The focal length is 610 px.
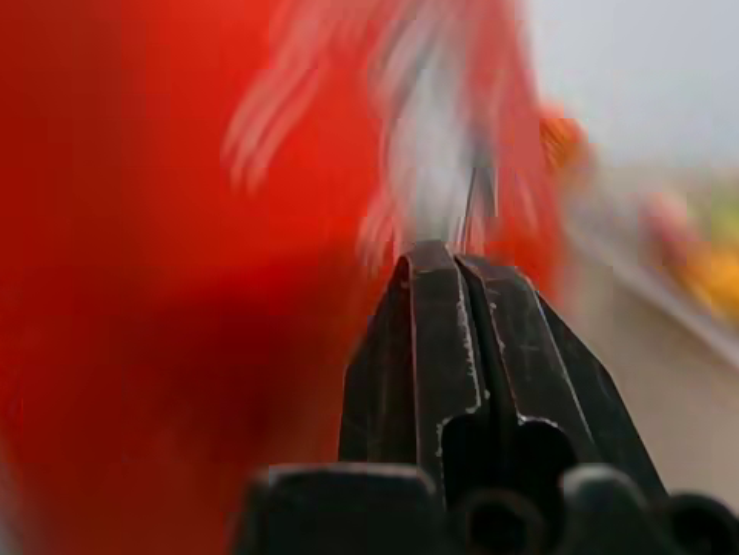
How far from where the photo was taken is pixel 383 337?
0.242ft

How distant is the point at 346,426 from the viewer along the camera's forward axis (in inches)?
2.65

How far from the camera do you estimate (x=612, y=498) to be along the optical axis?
0.056 metres

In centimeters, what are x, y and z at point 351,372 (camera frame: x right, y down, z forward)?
(-0.2, 1.1, 7.3)

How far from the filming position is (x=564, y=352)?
0.070m

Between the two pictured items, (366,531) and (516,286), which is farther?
(516,286)

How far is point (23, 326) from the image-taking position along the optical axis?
12.7 cm

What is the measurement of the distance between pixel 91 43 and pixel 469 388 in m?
0.113

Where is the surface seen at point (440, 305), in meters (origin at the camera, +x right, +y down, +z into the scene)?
(0.009, 0.003, 0.074)

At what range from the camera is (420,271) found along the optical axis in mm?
79

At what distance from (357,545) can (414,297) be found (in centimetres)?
3.1

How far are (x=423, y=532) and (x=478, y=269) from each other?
3.8 cm

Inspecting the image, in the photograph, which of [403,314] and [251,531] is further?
[403,314]

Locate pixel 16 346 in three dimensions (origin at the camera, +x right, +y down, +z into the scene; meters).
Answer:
(-0.071, 0.014, 0.128)

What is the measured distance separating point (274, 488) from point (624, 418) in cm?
3.7

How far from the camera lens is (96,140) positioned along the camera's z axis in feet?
0.422

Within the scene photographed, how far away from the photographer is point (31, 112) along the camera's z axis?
5.07 inches

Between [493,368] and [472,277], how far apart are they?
0.053 ft

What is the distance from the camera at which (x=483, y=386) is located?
0.066 metres

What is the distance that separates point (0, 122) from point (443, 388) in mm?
115
